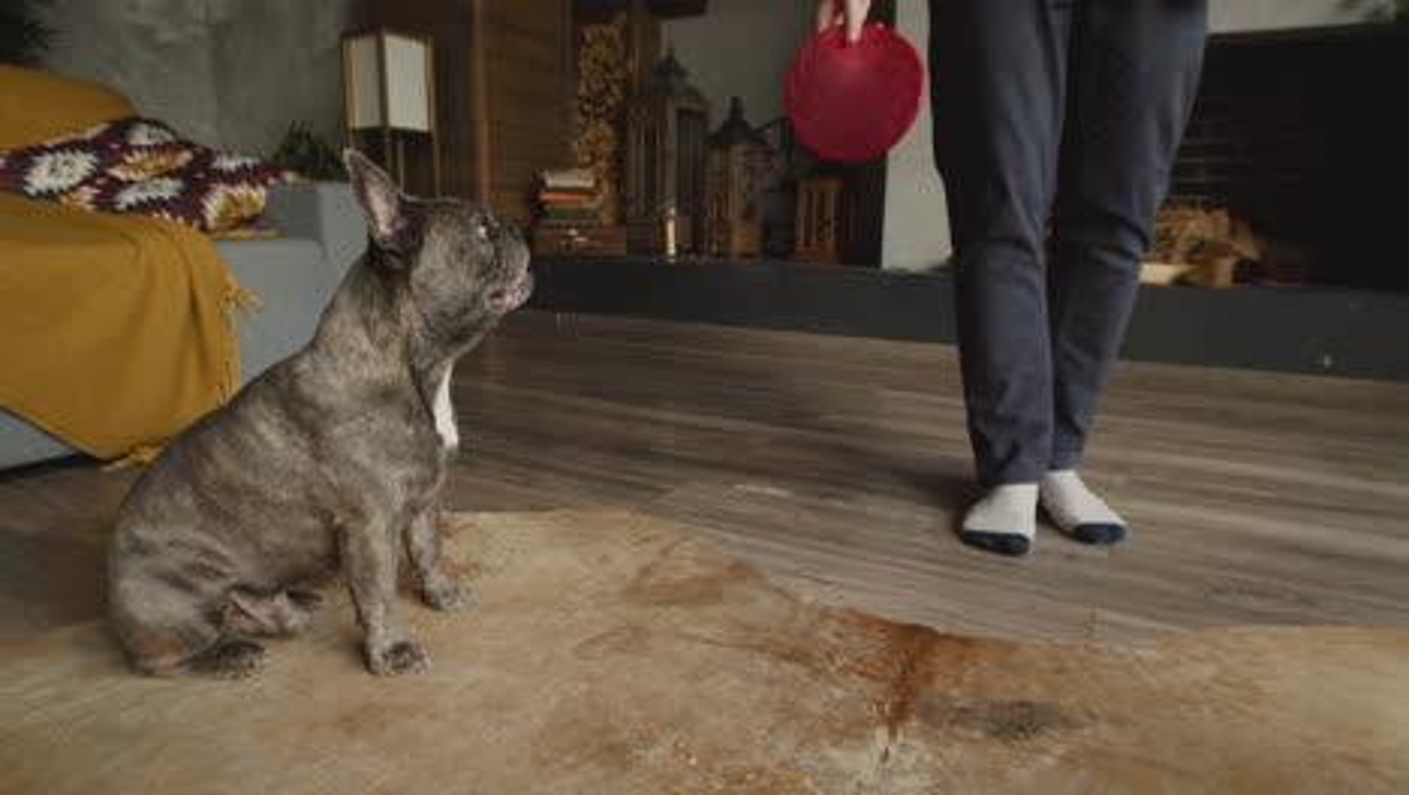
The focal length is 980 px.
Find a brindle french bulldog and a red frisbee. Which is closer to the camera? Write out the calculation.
Brindle french bulldog: at (320, 459), depth ~ 81.3 cm
Red frisbee: at (853, 91), depth ~ 134.8 cm
Comparison: 81.3 < 134.8
Answer: brindle french bulldog
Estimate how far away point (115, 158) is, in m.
1.761
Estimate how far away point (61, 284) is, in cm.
134.9
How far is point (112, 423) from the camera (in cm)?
138.7
